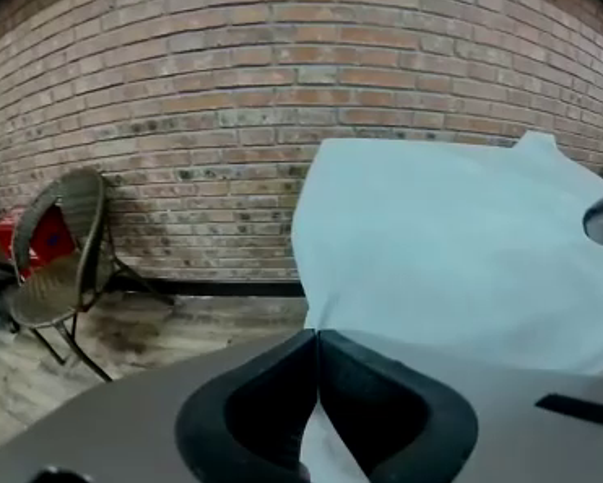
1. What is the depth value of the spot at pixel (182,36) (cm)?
51.1 centimeters
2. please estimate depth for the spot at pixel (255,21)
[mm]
500 millimeters
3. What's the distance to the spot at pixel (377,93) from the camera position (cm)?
61.9 centimeters
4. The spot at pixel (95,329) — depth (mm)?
945 millimeters
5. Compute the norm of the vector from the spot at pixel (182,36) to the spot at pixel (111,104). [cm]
33.2 centimeters
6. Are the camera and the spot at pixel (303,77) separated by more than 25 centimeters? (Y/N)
Y
